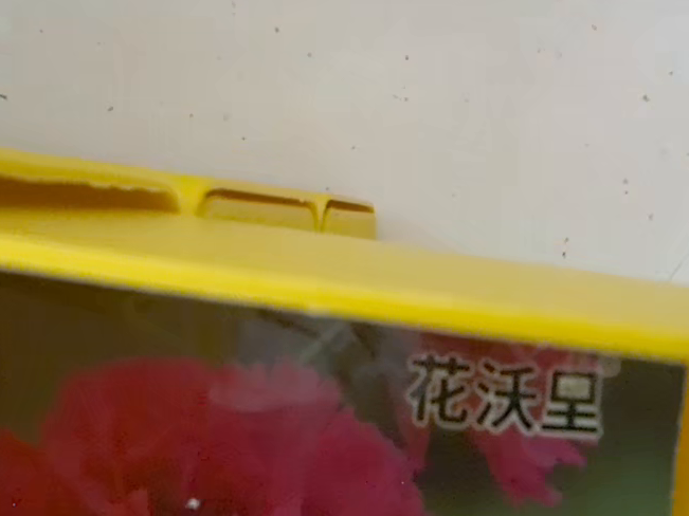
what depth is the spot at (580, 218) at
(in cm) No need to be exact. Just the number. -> 24
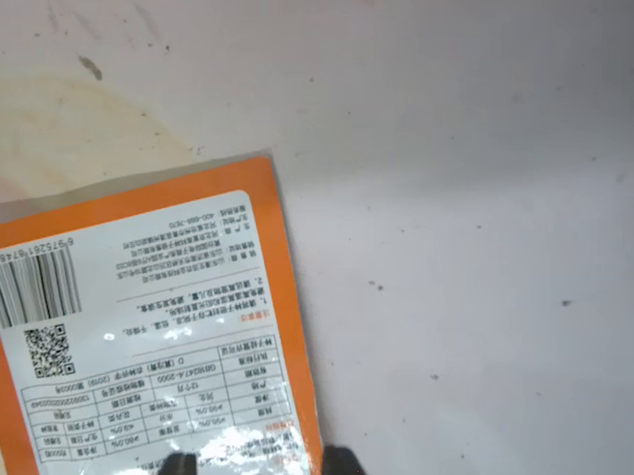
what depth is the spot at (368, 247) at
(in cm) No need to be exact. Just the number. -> 15
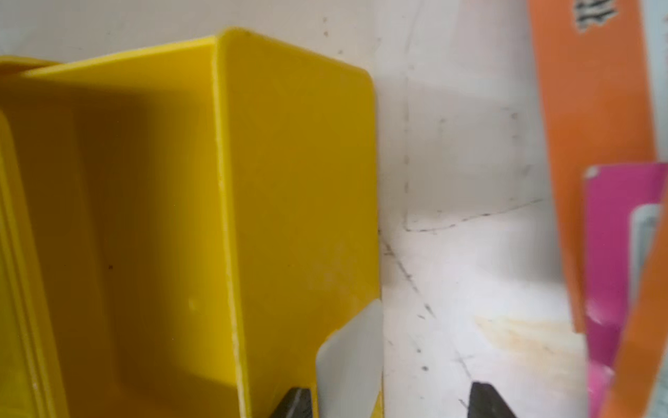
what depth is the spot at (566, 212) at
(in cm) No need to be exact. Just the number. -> 9
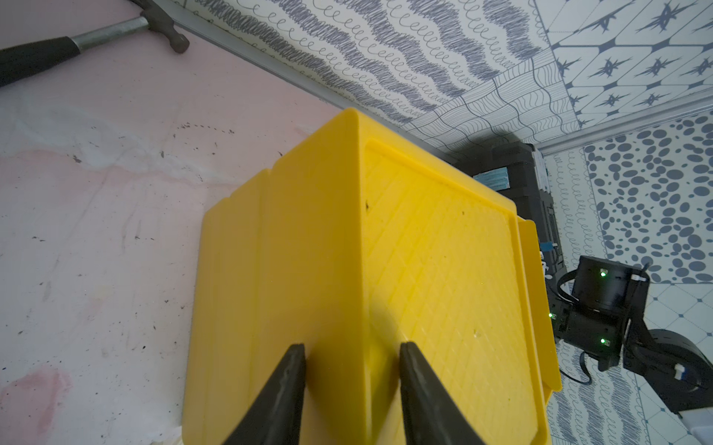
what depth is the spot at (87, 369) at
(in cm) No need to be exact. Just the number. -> 18
